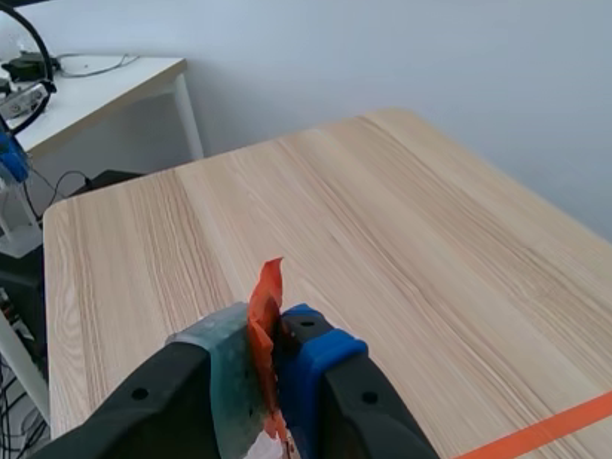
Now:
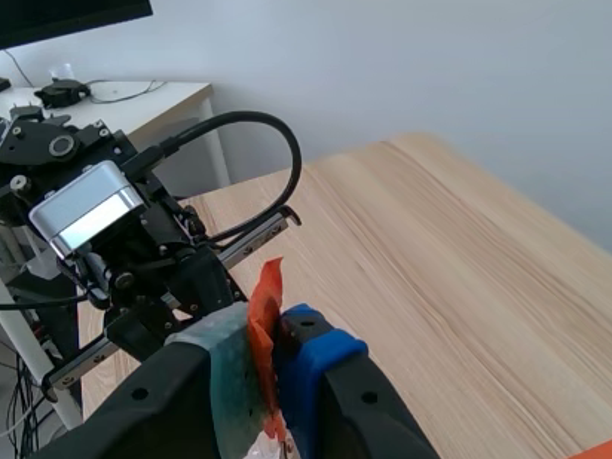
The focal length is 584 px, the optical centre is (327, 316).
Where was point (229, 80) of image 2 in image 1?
[203, 56]
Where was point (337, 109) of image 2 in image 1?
[313, 85]
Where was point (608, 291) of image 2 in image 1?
[580, 261]
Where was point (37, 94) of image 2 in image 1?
[5, 67]
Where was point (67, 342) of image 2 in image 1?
[37, 322]
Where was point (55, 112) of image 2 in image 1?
[23, 85]
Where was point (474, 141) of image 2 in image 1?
[450, 119]
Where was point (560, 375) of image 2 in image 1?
[532, 342]
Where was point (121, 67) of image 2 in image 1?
[91, 40]
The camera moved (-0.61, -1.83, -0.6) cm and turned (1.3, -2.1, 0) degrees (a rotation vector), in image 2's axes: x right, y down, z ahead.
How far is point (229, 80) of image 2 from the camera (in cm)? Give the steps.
Same point in image 1: (203, 56)
Lens distortion: small
Corrected for the turn = (203, 56) rotated by (-1.3, 2.1, 0) degrees = (226, 73)
Shift in y = 73 − 80 = -7 px, too small to triangulate
Depth by eye ≈ 135.3 cm
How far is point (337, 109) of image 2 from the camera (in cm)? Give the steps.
Same point in image 1: (313, 85)
Lens distortion: small
Corrected for the turn = (313, 85) rotated by (-1.3, 2.1, 0) degrees = (334, 100)
Shift in y = 100 − 109 = -9 px, too small to triangulate
Depth by eye ≈ 126.6 cm
